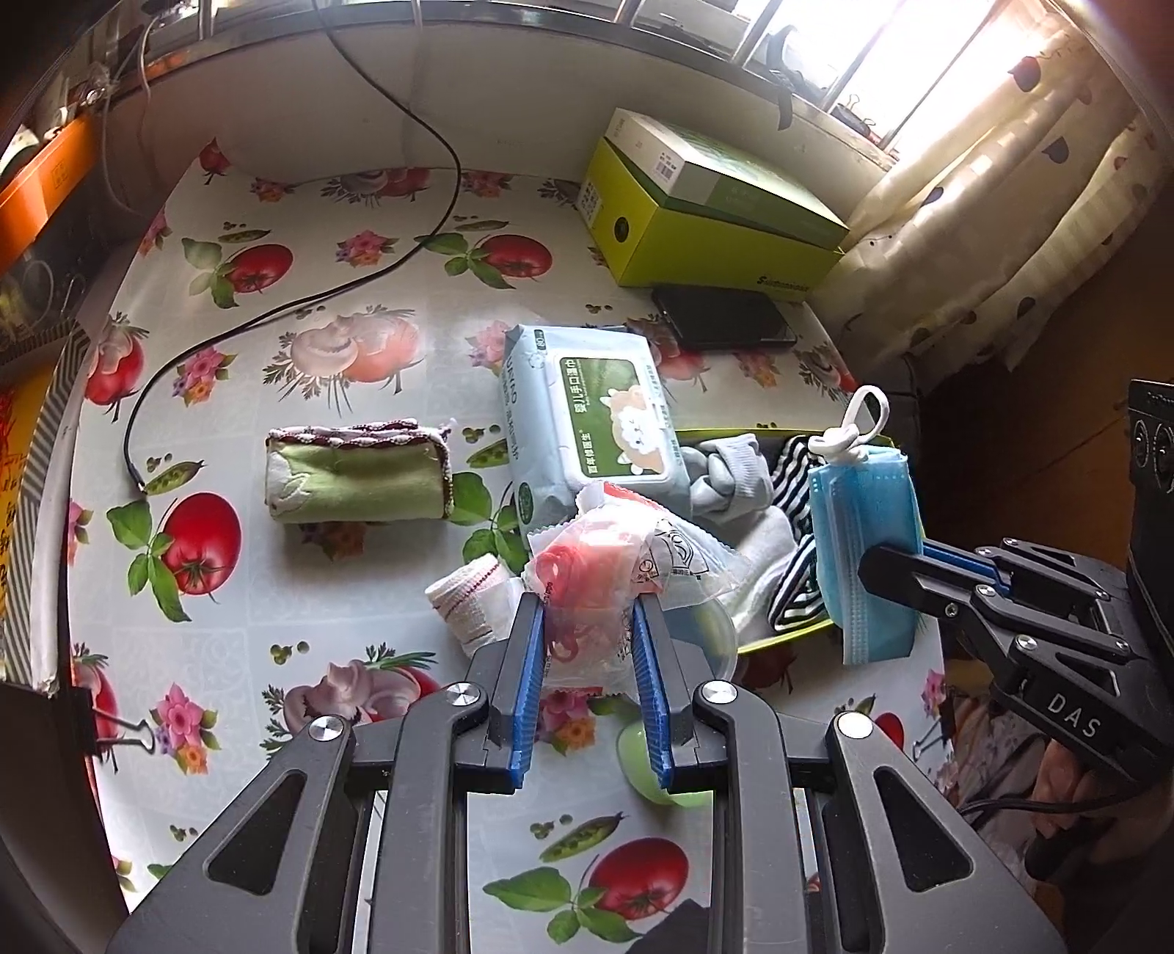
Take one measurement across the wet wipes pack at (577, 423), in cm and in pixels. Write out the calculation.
Actual size ≈ 9.8 cm
Edges: (506, 432), (667, 414)
Size in pixels = √((667 − 506)² + (432 − 414)²) = 162 px
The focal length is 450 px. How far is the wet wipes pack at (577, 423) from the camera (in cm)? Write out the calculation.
Distance from the camera = focal length × actual size ÷ size in pixels = 450 × 9.8 ÷ 162 = 27.2 cm
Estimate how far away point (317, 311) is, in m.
0.294
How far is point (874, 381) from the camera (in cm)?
69.8
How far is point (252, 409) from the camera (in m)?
0.250
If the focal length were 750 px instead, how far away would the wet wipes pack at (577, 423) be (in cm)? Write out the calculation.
Distance from the camera = focal length × actual size ÷ size in pixels = 750 × 9.8 ÷ 162 = 45.4 cm
